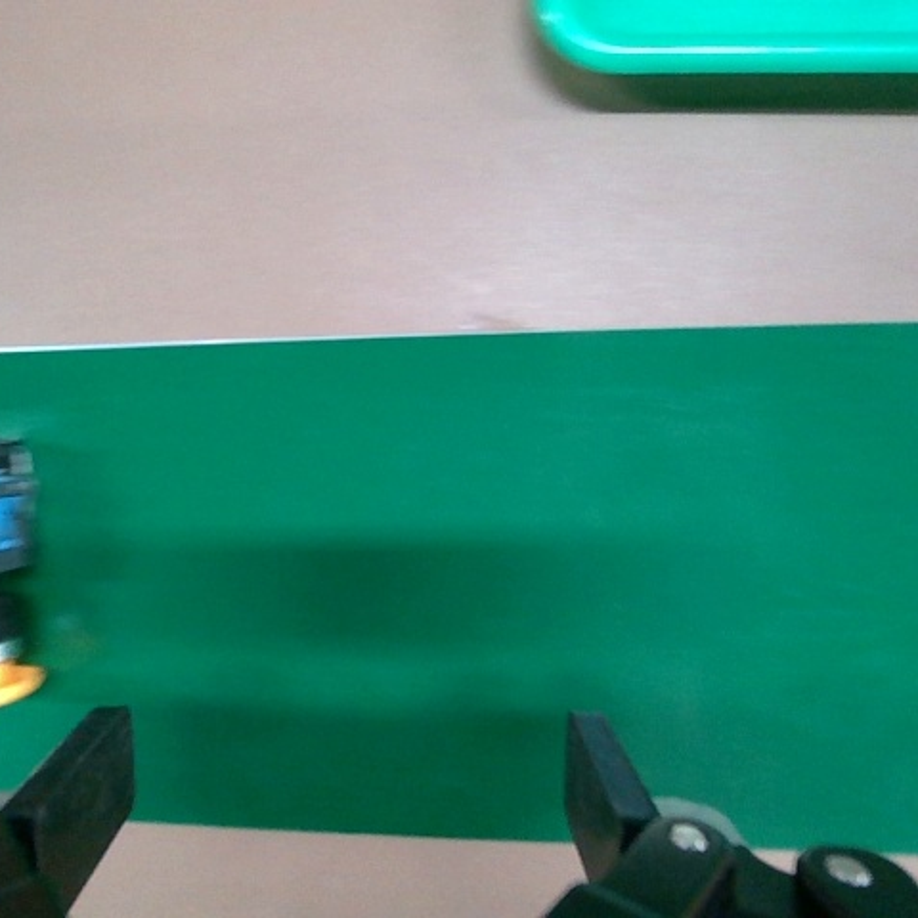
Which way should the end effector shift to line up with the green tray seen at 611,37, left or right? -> Right.
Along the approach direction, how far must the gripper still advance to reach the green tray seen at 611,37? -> ~0.105 meters.
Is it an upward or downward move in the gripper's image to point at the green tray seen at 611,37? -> Up.
